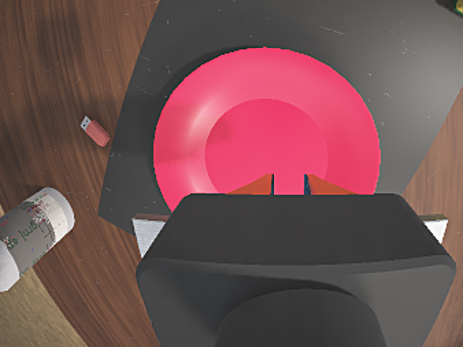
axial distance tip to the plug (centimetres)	9.7
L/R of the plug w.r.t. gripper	left
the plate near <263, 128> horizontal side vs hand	left
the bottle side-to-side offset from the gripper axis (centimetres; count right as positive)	-26.3
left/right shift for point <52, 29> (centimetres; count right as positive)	-24.6
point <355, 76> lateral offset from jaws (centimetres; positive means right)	5.9
